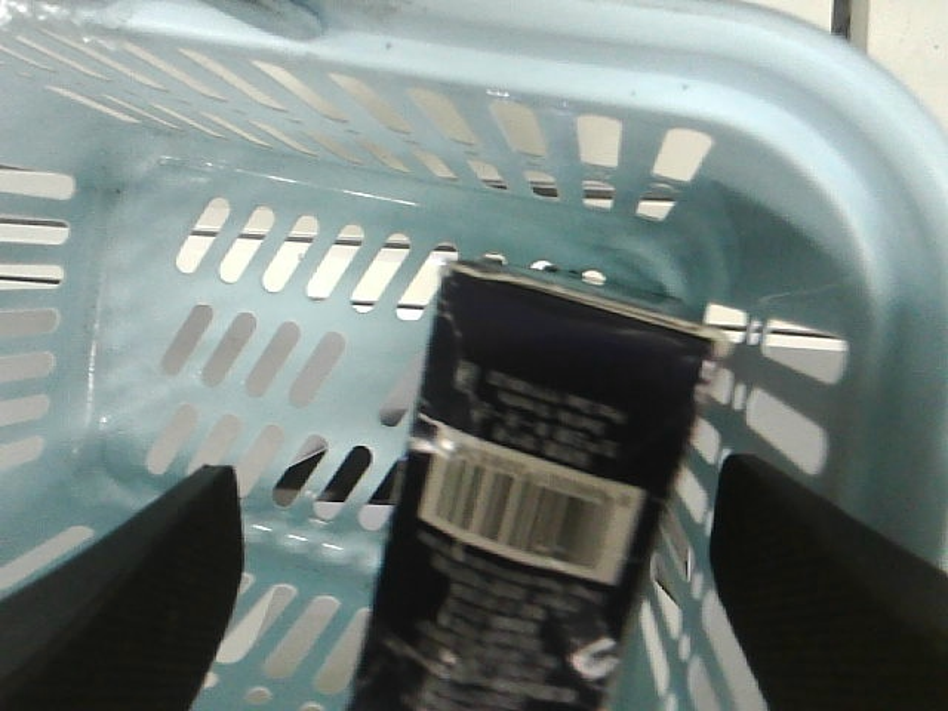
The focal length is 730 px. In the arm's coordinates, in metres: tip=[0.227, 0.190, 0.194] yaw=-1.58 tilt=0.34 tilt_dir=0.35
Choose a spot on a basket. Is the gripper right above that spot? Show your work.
Basket: at (242, 184)
Spot straight below the gripper: (473, 515)
Gap right in the picture ~ -0.102 m
Gap up in the picture ~ 0.076 m
Picture right, in the arm's axes = (cos(yaw), sin(yaw)) = (cos(-1.58), sin(-1.58)) = (-0.009, -1.000)
Picture up, in the arm's axes = (-sin(yaw), cos(yaw)) = (1.000, -0.009)
Move = gap right * picture right + gap up * picture up = -0.102 * (-0.009, -1.000) + 0.076 * (1.000, -0.009) = (0.077, 0.101) m
New position = tip + move = (0.227, 0.190) + (0.077, 0.101) = (0.304, 0.291) m
Distance to move = sqrt(0.077**2 + 0.101**2) = 0.127 m
Lined up (within 0.02 m)? 0.127 >= 0.02, so no
